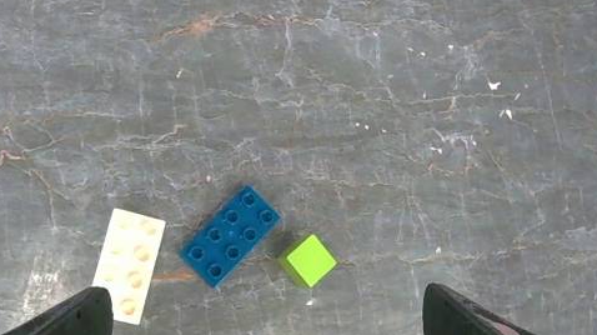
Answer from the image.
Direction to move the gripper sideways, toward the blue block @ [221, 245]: left.
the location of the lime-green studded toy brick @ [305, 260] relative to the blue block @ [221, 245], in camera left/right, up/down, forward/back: 2.1 in to the right, 0.4 in down and 0.1 in back
